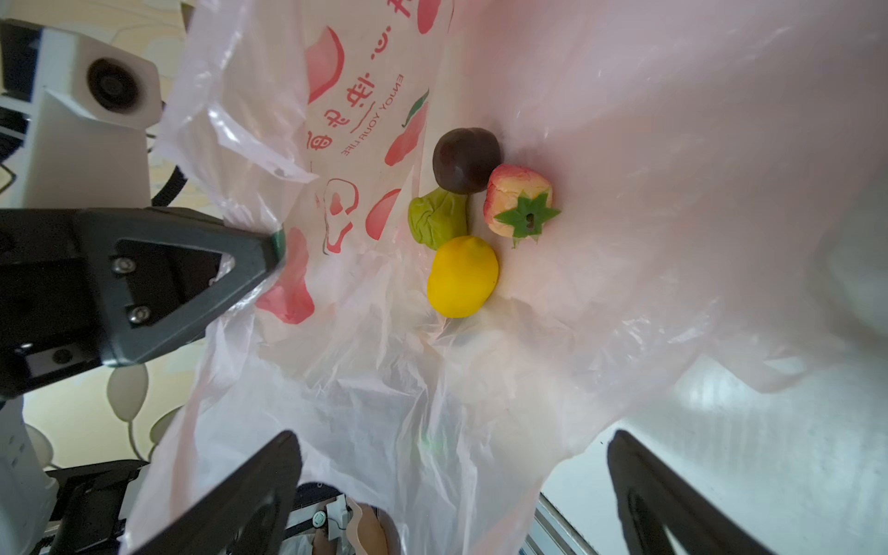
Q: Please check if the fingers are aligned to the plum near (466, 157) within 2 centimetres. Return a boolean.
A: False
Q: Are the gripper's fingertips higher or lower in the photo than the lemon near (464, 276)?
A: Lower
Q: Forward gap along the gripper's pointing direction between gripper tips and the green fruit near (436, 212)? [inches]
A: 9.8 inches
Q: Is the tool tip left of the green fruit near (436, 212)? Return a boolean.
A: False
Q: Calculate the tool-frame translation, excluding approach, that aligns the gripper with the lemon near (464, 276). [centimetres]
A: Right: 1.1 centimetres, down: 4.1 centimetres
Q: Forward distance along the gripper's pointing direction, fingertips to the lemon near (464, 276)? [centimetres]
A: 18.3 centimetres
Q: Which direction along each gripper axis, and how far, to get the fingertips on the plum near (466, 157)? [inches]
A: Right: 0.5 inches, up: 2.0 inches, forward: 8.4 inches
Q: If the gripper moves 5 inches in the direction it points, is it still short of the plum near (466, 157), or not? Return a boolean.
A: True
